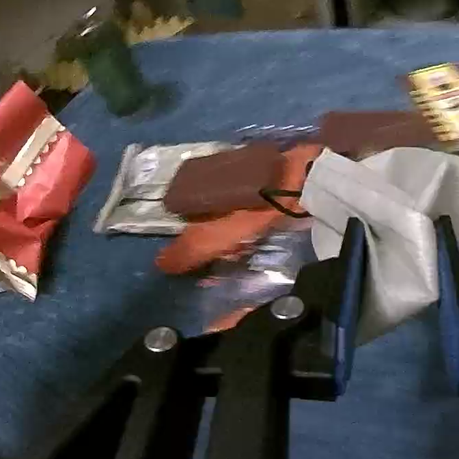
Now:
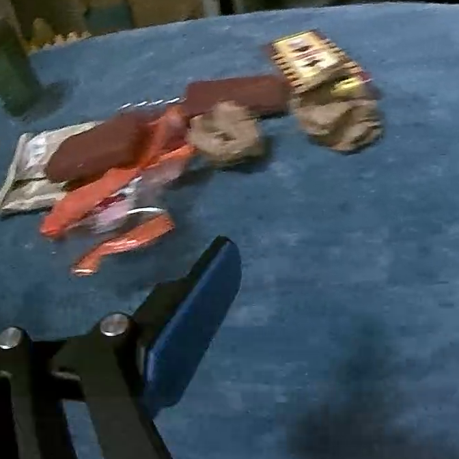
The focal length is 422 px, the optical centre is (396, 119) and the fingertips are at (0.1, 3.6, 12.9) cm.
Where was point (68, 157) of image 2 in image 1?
[190, 188]
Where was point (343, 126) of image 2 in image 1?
out of view
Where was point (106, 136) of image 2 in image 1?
[237, 174]
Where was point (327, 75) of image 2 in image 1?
out of view
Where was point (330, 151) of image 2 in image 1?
out of view
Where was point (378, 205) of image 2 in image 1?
out of view
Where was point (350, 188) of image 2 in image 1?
out of view
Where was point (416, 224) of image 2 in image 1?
out of view
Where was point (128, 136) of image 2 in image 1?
[261, 175]
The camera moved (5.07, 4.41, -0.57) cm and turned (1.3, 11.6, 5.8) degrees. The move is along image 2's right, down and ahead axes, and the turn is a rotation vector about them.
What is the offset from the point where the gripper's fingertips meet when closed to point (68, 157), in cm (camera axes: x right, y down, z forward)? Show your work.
Same point in image 1: (190, 188)
Lens distortion: noticeable, but triangulation still works here
With the camera's turn undone = (190, 188) rotated by (-1.3, -11.6, -5.8) degrees = (80, 236)
Disparity in y = 236 - 157 = 79 px
Pixels from centre = 236 - 119 = 117 px
Depth = (focal length · move down - pixels from centre · move ahead) / disparity = (422 · 4.41 - 117 · (-0.57)) / 79 = (1861.02 - (-66.69)) / 79 = 1927.71 / 79 = 24.4 cm
Right of the camera ≈ -24.6 cm
Down from the camera ≈ 2.9 cm
From the fingertips = (right, down, depth) - fingertips = (-24.6, 2.9, 24.4) - (0.1, 3.6, 12.9) = (-24.7, -0.7, 11.5) cm
If I closed now, would that point be between the fingertips? no
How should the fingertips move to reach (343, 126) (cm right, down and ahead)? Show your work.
Same point in image 1: out of view, so can't triangulate
Estimated depth ≈ 28.8 cm
Right of the camera = (x - centre x) · depth / focal length = (343 - 396) · 28.8 / 422 = -3.6 cm
Down from the camera = (y - centre y) · depth / focal length = (126 - 119) · 28.8 / 422 = 0.5 cm
From the fingertips = (right, down, depth) - fingertips = (-3.6, 0.5, 28.8) - (0.1, 3.6, 12.9) = (-3.7, -3.1, 15.9) cm
If I closed now, would that point be between the fingertips? no
